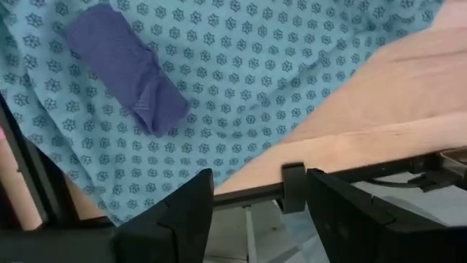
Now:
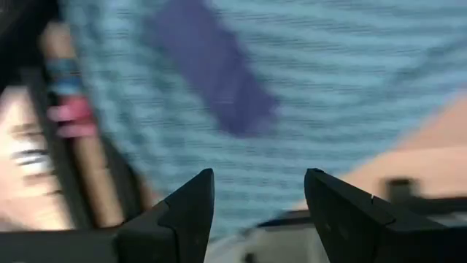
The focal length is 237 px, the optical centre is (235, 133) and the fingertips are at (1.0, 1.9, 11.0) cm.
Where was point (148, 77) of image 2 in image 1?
[64, 83]
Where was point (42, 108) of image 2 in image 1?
out of view
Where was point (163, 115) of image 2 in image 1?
[83, 118]
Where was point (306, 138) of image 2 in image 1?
[215, 134]
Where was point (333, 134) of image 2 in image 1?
[238, 130]
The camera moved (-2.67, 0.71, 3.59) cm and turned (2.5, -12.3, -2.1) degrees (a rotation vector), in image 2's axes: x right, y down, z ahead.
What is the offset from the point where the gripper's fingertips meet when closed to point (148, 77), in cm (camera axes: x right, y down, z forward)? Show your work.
Match in image 1: (64, 83)
Lens distortion: small
With the camera's turn undone = (64, 83) rotated by (-2.5, 12.3, 2.1) degrees = (134, 94)
Parallax in y = 94 − 77 = 17 px
Pixels from centre = 94 − 133 = -39 px
Depth = (focal length × move down − pixels from centre × move ahead) / parallax = (237 × 0.71 − (-39) × 3.59) / 17 = (168.27 − (-140.01)) / 17 = 308.28 / 17 = 18.1 cm
Right of the camera = (x − centre x) × depth / focal length = (148 − 235) × 18.1 / 237 = -6.6 cm
Down from the camera = (y − centre y) × depth / focal length = (77 − 133) × 18.1 / 237 = -4.3 cm
From the fingertips = (right, down, depth) − fingertips = (-6.6, -4.3, 18.1) − (1.0, 1.9, 11.0) = (-7.6, -6.2, 7.1) cm
Between the fingers? no
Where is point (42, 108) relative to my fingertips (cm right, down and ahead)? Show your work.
Match in image 1: out of view, so can't triangulate
Depth by eye ≈ 21.0 cm
Right of the camera ≈ -17.3 cm
Down from the camera ≈ -2.3 cm
From the fingertips = (right, down, depth) − fingertips = (-17.3, -2.3, 21.0) − (1.0, 1.9, 11.0) = (-18.3, -4.2, 10.0) cm
Between the fingers? no
